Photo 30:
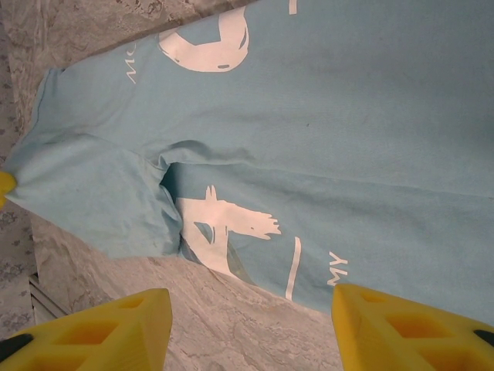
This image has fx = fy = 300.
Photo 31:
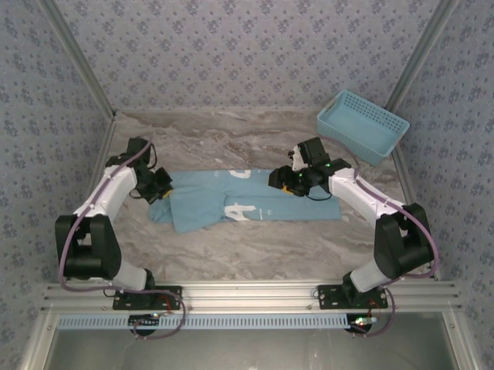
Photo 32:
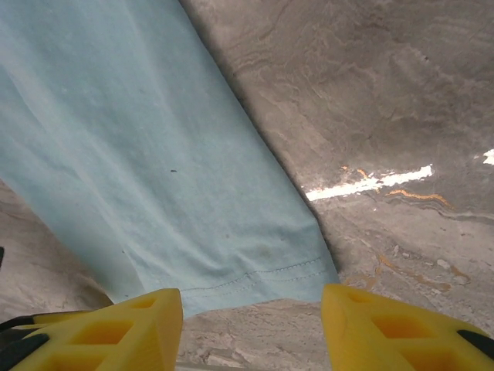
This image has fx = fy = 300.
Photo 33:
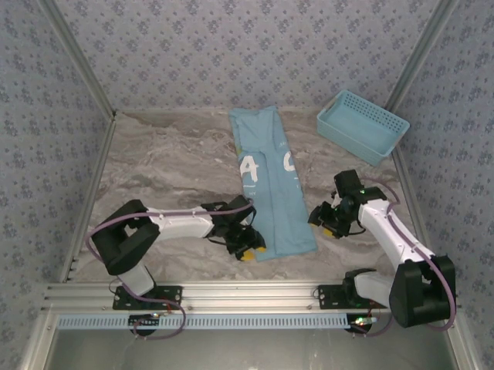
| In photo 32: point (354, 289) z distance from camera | 0.085 m |
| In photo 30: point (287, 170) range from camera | 0.214 m |
